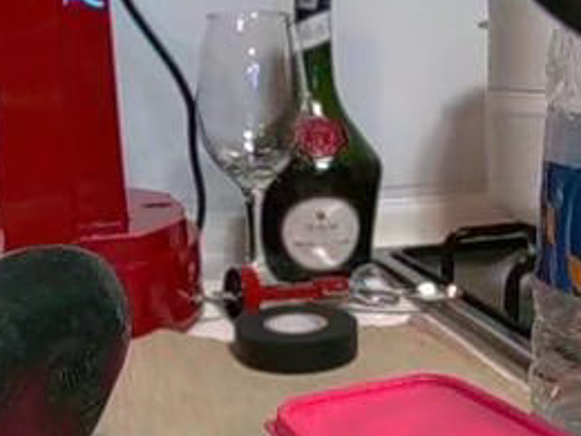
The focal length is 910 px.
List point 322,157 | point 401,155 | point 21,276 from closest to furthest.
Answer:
point 21,276 < point 322,157 < point 401,155

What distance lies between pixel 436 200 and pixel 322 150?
178mm

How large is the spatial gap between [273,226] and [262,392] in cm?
19.2

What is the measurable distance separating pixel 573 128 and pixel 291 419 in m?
0.11

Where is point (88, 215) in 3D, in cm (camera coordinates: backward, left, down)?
(-55.1, 12.0, -0.1)

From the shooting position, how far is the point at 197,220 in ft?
2.21

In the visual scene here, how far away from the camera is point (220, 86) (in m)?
0.61

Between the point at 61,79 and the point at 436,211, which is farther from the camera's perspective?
the point at 436,211

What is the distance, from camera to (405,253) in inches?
27.75

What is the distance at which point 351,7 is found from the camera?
741mm

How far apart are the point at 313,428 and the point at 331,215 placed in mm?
405

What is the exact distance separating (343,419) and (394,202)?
530 millimetres

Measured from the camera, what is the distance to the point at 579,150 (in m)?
0.24

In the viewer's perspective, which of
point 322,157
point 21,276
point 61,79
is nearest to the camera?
point 21,276

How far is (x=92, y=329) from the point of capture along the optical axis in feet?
0.29

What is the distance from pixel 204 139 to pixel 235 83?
1.74 inches

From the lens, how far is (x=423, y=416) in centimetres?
25.4

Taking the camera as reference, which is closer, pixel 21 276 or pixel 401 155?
pixel 21 276

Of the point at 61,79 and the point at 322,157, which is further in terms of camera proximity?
the point at 322,157

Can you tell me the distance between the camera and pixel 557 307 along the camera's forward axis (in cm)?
25.1

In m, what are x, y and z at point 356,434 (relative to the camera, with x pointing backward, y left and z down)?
(-0.245, -0.018, 0.058)

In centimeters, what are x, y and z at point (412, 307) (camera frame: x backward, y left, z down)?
(-59.2, -7.9, 5.8)

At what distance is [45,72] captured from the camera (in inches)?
20.01
